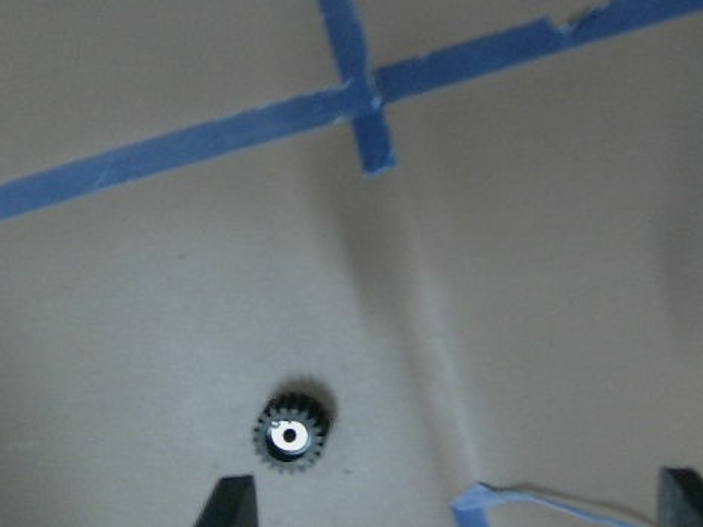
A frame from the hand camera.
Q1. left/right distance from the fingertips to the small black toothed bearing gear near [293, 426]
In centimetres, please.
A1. left: 4.4

